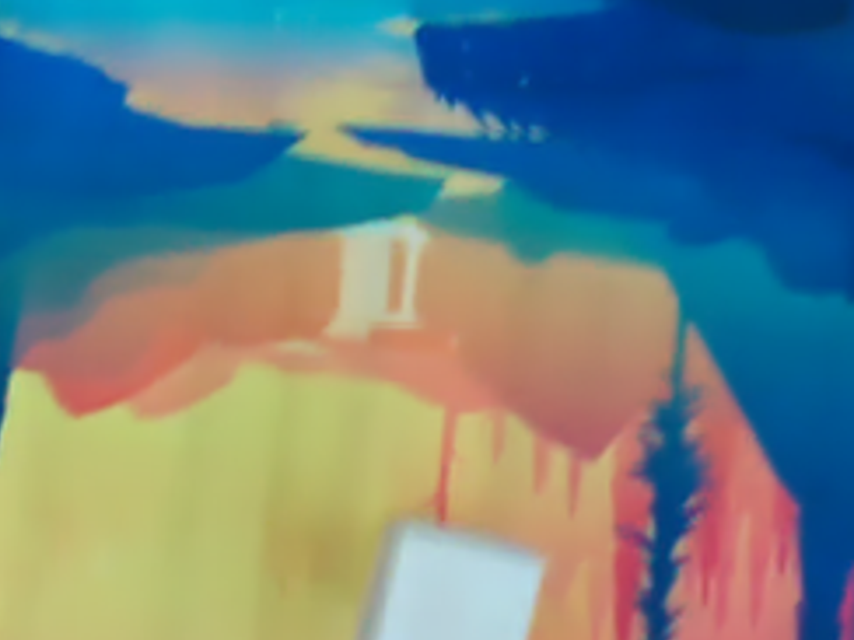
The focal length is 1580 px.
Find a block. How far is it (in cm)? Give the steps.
Pixel: (456, 582)
Edges: (371, 596), (528, 631)
Size in the image = √((528 - 371)² + (631 - 596)²) = 161 px
Real size ≈ 3.3 cm
Depth = focal length · real size / size in the image = 1580 · 3.3 / 161 = 32.4 cm
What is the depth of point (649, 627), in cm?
41.4
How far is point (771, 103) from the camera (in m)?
0.412
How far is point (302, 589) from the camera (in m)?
0.416
